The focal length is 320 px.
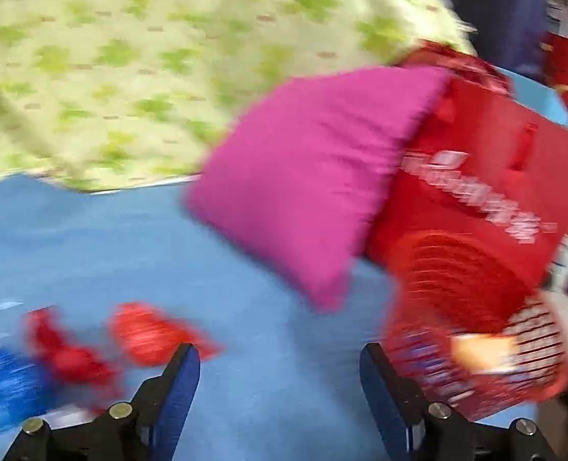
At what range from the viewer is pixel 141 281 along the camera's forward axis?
0.396 meters

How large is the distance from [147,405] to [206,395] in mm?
232

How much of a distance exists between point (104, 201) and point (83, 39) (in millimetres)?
541

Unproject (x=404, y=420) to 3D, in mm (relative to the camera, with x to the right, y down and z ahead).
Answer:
(32, 48, 67)

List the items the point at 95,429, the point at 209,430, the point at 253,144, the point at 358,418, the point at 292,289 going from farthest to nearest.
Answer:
1. the point at 253,144
2. the point at 292,289
3. the point at 358,418
4. the point at 209,430
5. the point at 95,429

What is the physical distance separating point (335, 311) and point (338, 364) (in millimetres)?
88

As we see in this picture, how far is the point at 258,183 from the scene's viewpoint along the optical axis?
432mm

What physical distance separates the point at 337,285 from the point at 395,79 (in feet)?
1.001

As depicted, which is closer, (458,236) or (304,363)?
(304,363)

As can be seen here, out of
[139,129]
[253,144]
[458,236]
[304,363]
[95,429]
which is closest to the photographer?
[95,429]

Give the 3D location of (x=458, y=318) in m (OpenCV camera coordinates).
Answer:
(0.251, 0.118, 0.389)

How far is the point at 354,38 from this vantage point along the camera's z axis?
595 mm

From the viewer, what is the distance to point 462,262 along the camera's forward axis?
0.364 m

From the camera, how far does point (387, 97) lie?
39.0cm

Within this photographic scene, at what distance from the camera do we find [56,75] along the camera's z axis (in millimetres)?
643

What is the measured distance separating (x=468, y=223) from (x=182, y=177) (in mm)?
655

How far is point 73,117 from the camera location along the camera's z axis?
66.6 centimetres

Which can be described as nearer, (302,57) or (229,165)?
(229,165)

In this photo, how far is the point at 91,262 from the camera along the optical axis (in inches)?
16.31

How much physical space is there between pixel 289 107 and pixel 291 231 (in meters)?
0.208

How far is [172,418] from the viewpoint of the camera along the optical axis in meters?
0.075

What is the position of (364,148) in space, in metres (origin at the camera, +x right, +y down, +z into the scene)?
(0.102, -0.106, 0.385)
